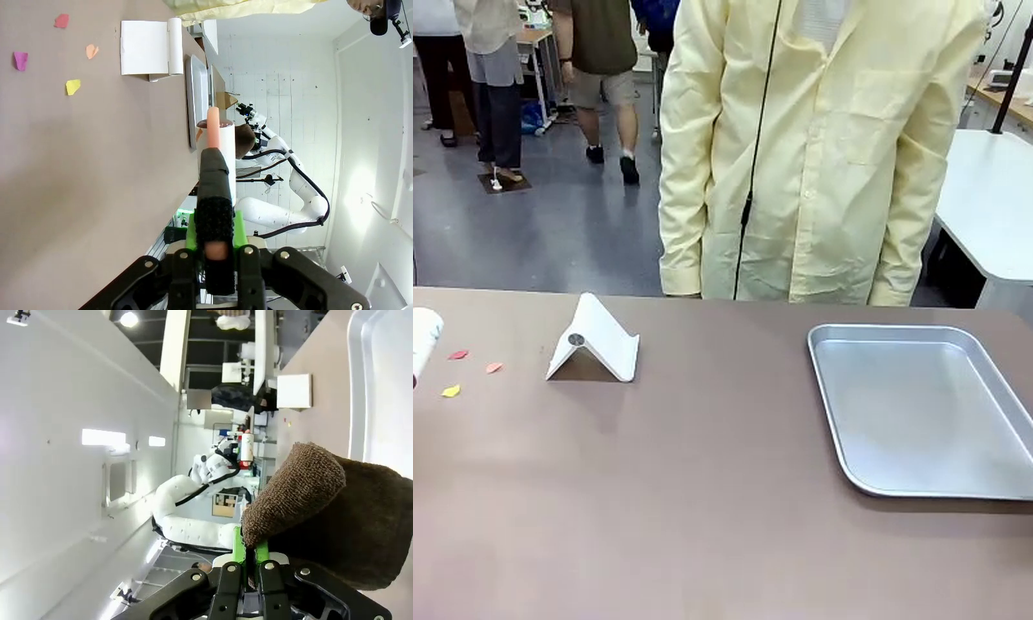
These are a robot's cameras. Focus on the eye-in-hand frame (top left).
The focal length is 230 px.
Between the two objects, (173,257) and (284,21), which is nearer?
(173,257)

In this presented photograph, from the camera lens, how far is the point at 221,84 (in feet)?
8.956

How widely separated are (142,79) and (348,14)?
3.167 m

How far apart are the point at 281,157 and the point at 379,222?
2057 mm

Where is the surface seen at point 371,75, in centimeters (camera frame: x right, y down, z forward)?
(203.5, -116.0, 229.2)

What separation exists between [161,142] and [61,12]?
0.390 meters

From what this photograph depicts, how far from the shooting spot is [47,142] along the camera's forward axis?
208 mm

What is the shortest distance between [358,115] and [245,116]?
5.855 feet

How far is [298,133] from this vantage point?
3903 mm

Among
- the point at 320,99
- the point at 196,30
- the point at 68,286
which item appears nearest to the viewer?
the point at 68,286

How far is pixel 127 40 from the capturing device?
0.346 metres

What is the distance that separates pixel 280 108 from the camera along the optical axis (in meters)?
3.919

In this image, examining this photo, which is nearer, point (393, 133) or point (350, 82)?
point (393, 133)

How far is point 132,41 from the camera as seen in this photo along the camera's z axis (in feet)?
1.150

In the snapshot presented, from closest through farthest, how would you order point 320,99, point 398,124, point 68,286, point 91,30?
point 68,286, point 91,30, point 398,124, point 320,99

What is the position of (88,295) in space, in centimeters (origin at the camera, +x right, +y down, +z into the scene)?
(-17.0, 17.7, 25.7)

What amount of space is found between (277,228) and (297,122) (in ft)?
10.649

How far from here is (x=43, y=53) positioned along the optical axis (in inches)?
7.29

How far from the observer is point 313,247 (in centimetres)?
421.6

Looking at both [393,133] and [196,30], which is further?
[393,133]

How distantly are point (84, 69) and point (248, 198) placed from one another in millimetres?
915

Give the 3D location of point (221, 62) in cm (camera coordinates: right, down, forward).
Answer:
(18.8, -194.6, 403.5)

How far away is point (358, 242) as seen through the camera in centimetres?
280.5
